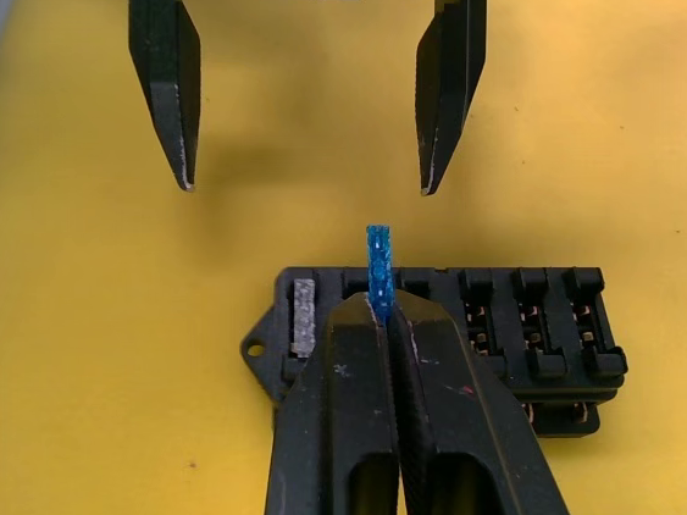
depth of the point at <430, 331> 7.4 centimetres
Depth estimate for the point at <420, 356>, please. 6.9 centimetres
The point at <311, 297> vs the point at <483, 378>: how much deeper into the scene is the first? 5.4 centimetres
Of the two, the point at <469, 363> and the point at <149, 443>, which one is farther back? the point at <149, 443>
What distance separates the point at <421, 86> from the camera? 14.3 centimetres
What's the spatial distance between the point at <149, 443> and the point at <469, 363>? 9.7 centimetres
